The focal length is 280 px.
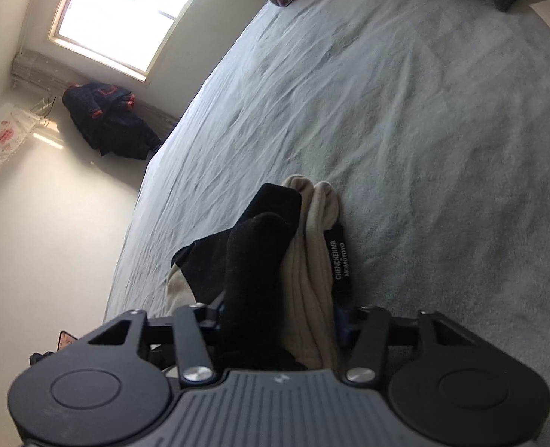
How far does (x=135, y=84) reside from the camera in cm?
224.1

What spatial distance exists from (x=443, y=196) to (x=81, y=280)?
224.3 centimetres

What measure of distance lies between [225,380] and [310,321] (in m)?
0.056

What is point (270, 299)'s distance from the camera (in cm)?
10.3

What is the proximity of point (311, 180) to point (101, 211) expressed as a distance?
2.412 m

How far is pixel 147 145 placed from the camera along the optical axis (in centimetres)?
231.9

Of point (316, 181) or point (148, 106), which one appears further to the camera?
point (148, 106)

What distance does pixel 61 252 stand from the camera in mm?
1666

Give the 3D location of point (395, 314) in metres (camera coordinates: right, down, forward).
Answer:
(0.053, 0.040, 0.109)

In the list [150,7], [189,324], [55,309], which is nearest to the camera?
[189,324]

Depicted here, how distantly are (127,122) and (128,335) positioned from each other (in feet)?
8.670

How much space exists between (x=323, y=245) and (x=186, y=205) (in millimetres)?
438

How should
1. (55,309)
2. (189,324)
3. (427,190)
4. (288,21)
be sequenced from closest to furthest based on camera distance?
1. (189,324)
2. (427,190)
3. (288,21)
4. (55,309)

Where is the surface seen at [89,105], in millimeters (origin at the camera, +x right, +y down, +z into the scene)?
(-1696, -1080, 1970)

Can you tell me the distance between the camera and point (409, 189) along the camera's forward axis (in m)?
0.128

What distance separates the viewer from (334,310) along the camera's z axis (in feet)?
0.349

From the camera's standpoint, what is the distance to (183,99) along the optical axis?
2.430 meters

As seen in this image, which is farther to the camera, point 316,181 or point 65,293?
point 65,293

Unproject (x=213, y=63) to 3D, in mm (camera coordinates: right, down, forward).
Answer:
(-557, -1442, 2182)

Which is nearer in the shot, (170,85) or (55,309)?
(55,309)

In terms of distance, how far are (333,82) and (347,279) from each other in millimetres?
201

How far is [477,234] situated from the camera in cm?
9.0

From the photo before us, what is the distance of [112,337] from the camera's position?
6.8 centimetres
